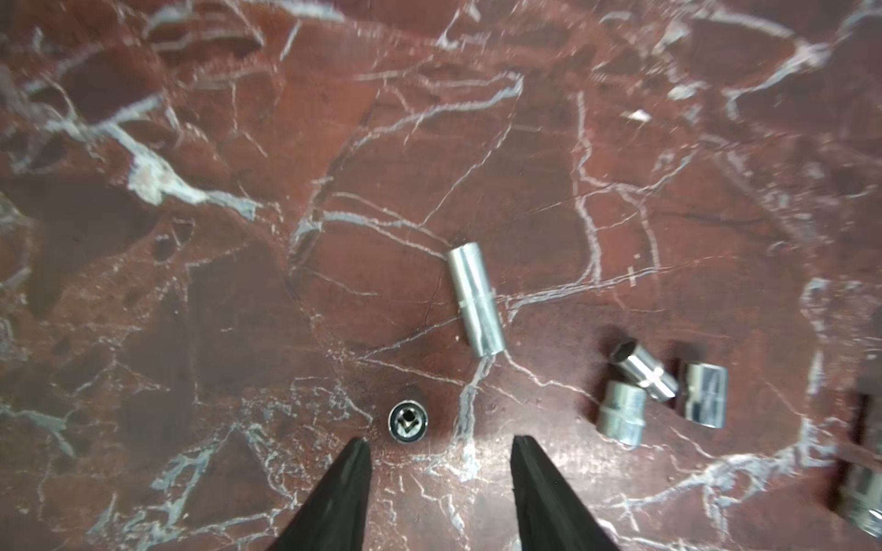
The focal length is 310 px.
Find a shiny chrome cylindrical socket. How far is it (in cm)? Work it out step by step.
Pixel: (476, 297)
Opposite edges: (459, 304), (493, 295)
Size in the image = sqrt((493 - 459)^2 + (304 - 295)^2) = 35 px
True size: about 1.6 cm
Distance from the camera = focal length * true size / size in the image = 310 * 1.6 / 35 = 14.2 cm
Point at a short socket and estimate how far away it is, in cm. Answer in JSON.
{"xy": [620, 419], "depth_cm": 13.7}
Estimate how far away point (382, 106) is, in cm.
15.9
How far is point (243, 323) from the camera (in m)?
0.150
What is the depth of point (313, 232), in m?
0.154
